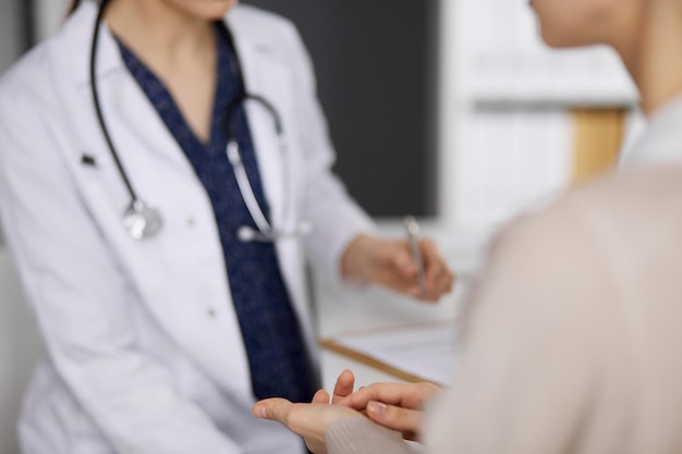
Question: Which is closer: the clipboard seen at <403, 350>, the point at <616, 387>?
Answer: the point at <616, 387>

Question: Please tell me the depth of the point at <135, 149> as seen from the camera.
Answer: 138.2 cm

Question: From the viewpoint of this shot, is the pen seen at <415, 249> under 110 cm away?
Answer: no

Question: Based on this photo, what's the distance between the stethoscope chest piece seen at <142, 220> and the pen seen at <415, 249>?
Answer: 32.9 cm

